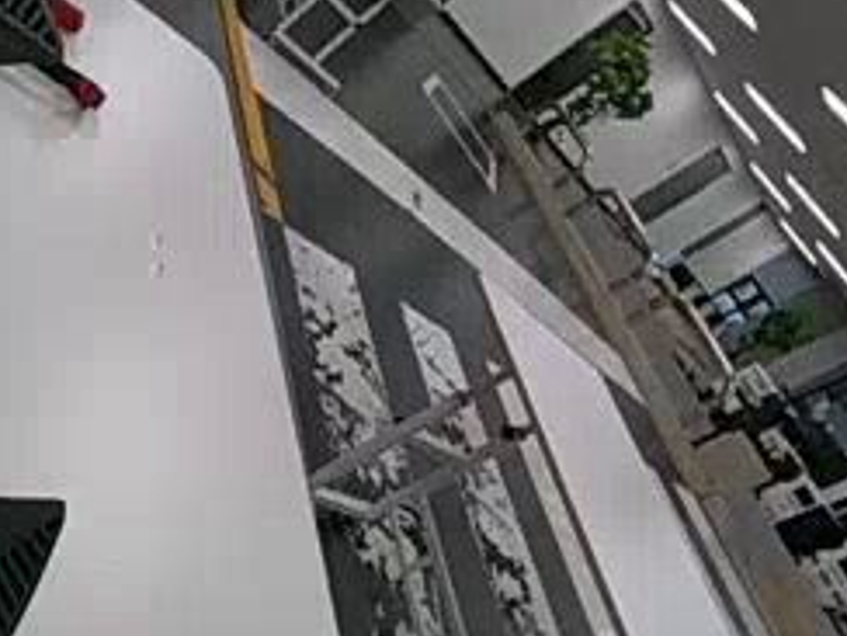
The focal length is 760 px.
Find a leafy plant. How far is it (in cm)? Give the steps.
Pixel: (612, 95)
Edges: (610, 33), (610, 116)
Size in the image = 116 - 33 = 83 px
Actual size ≈ 81.9 cm
Depth = focal length · actual size / size in the image = 760 · 81.9 / 83 = 749.9 cm
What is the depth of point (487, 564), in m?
2.462
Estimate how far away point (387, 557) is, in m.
2.033
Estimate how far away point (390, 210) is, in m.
3.720
